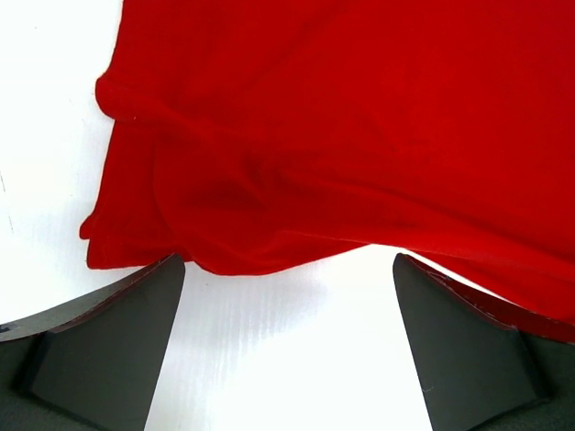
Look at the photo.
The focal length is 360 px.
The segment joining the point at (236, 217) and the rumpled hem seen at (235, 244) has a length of 1.7 centimetres.
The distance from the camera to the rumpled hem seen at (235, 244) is 21.8 centimetres.
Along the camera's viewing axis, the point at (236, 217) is 22.4 centimetres out.
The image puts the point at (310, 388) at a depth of 22.9 centimetres.
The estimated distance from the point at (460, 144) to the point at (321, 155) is 8.8 centimetres.
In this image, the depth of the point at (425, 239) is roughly 22.1 centimetres.
